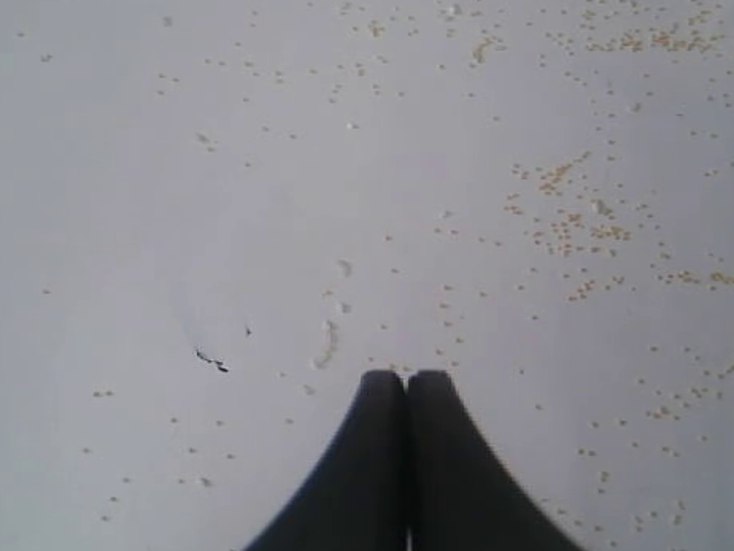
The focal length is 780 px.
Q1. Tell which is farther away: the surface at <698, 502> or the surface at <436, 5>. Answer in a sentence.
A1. For the surface at <698, 502> versus the surface at <436, 5>, the deeper object is the surface at <436, 5>.

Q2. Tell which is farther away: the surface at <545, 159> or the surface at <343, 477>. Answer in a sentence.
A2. For the surface at <545, 159> versus the surface at <343, 477>, the deeper object is the surface at <545, 159>.

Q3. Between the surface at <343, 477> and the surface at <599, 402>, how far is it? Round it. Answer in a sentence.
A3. Taking depth into account, the surface at <599, 402> and the surface at <343, 477> are 22 cm apart.

